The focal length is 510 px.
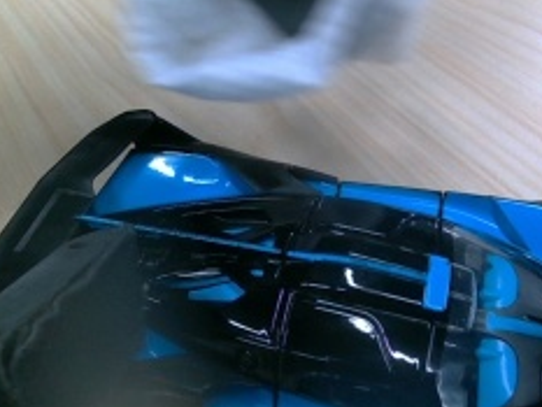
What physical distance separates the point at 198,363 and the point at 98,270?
0.029 meters

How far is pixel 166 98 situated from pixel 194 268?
10.3cm

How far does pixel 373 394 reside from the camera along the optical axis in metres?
0.084

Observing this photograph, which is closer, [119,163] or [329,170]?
[119,163]

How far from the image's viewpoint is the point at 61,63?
20.9 centimetres

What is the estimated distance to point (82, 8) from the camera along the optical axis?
237 mm

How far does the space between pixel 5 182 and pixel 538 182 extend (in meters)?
0.165

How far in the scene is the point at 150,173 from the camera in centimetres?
12.1

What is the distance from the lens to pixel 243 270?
96mm

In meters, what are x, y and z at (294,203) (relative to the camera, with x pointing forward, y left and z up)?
(0.107, -0.005, 0.000)

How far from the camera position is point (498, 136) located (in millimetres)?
158

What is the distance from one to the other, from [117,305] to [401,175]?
9.9 cm

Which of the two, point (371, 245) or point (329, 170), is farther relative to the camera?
point (329, 170)

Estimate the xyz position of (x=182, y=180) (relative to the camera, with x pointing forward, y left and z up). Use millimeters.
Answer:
(119, 20, 5)

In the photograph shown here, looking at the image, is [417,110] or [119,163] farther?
[417,110]

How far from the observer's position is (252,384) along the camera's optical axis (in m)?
0.089

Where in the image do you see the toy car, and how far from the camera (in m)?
(354, 324), 0.086 m

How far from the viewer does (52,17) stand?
23.3 cm
